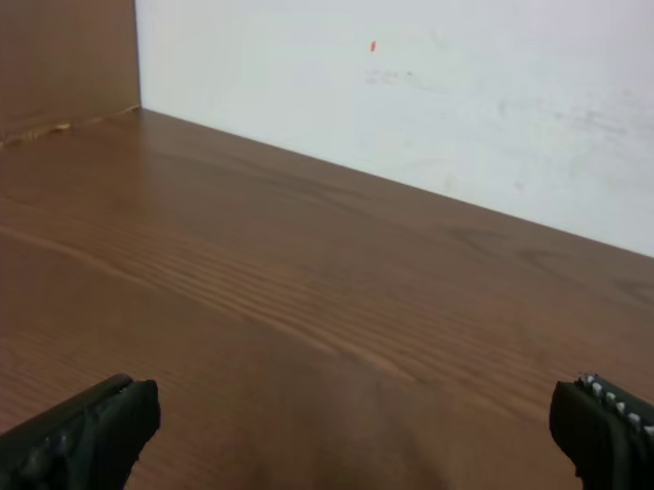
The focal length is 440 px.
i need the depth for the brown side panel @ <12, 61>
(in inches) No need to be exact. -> Approximately 21 in.
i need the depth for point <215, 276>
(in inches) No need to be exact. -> Approximately 15 in.
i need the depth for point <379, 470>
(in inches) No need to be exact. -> Approximately 10 in.
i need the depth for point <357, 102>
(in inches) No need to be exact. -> Approximately 23 in.
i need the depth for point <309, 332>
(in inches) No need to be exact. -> Approximately 14 in.
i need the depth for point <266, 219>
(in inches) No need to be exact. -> Approximately 19 in.
